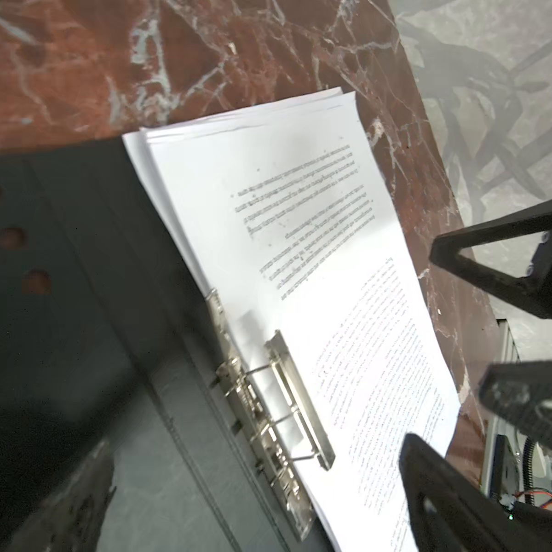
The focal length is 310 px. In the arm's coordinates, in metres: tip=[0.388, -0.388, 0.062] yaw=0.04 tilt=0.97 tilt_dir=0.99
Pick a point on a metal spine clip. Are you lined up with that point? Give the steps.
Metal spine clip: at (277, 461)
Going straight down, the gripper lands at: (181, 432)
Gap right in the picture ≈ 0.052 m
Gap up in the picture ≈ -0.018 m
Picture right, in the arm's axes = (cos(yaw), sin(yaw)) = (cos(0.04), sin(0.04)) = (0.999, 0.040)
Picture up, in the arm's axes = (-sin(yaw), cos(yaw)) = (-0.040, 0.999)
Move = gap right × picture right + gap up × picture up = 0.052 × (0.999, 0.040) + (-0.018) × (-0.040, 0.999) = (0.053, -0.016) m
Target = tip + move = (0.388, -0.388) + (0.053, -0.016) = (0.441, -0.404) m
Length of the move = √(0.053² + (-0.016)²) = 0.055 m
Lined up (within 0.02 m)? 0.055 ≥ 0.02, so no
